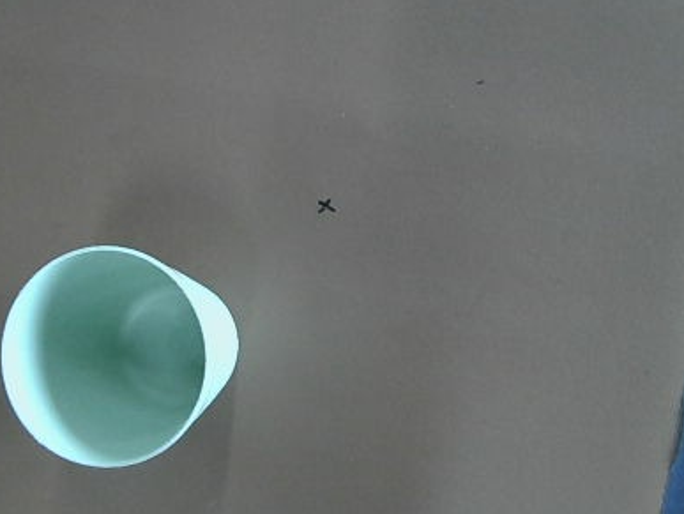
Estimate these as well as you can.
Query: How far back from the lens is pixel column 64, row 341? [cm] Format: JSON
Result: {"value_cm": 32.0}
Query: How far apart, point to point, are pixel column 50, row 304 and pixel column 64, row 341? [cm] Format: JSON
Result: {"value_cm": 2.4}
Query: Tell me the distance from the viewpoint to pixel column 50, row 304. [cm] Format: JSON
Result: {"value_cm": 30.2}
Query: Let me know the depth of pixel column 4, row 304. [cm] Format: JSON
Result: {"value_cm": 37.3}
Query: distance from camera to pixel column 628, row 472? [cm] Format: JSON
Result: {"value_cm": 33.9}
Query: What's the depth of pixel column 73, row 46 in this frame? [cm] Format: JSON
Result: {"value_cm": 37.6}
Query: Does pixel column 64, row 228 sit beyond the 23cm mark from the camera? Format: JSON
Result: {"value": true}
